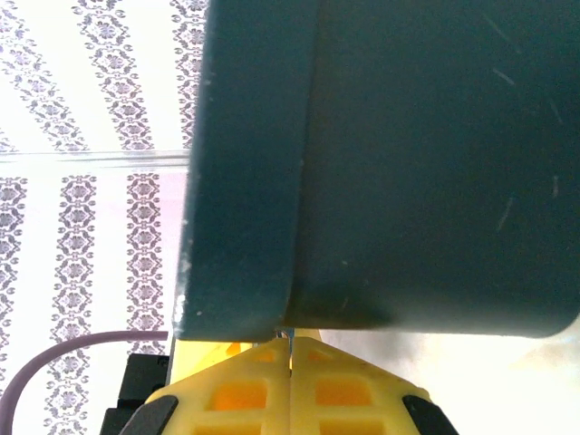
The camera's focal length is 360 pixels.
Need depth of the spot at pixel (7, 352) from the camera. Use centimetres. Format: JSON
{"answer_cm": 64.1}
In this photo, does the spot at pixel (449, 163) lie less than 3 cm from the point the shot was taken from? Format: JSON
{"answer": false}
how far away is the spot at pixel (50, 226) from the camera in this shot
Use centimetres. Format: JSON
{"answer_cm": 74.0}
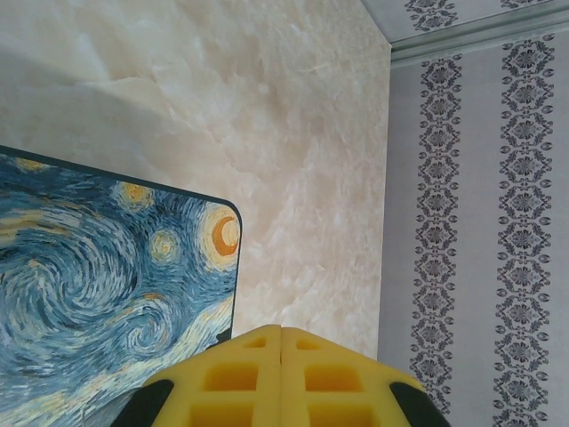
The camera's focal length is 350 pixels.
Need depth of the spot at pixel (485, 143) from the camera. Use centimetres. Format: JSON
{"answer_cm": 60.1}
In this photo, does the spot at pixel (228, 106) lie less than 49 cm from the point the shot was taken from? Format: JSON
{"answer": true}
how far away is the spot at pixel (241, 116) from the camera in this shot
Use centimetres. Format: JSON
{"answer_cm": 29.8}
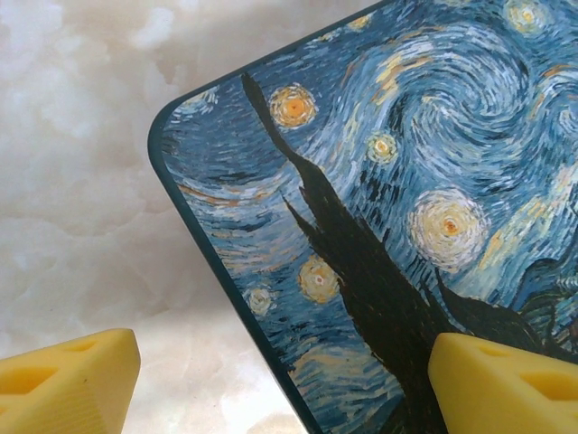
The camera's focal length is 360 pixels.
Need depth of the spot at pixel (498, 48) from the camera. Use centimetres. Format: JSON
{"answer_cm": 10.9}
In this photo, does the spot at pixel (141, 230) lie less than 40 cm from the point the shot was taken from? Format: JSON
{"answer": true}
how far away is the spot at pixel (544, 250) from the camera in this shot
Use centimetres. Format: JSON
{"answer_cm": 9.9}
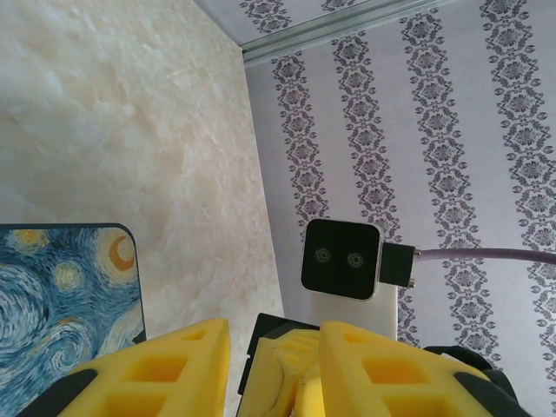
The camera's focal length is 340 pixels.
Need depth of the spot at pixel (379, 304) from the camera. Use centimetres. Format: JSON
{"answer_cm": 18.1}
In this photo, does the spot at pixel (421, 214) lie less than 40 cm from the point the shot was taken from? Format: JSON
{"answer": false}
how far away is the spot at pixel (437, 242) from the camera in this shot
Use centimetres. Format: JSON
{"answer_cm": 64.5}
